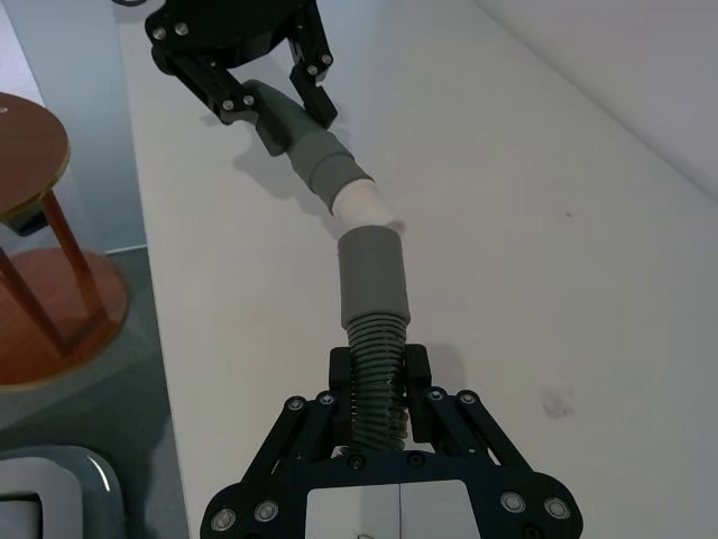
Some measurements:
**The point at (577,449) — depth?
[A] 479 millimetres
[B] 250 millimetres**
B

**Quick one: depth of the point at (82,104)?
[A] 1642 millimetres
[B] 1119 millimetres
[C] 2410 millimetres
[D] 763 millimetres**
B

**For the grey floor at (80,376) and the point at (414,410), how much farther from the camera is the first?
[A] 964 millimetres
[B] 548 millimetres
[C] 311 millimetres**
A

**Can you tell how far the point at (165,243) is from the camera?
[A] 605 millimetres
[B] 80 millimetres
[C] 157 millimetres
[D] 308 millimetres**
D

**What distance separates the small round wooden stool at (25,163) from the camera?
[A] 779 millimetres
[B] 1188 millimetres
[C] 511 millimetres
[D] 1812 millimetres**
A

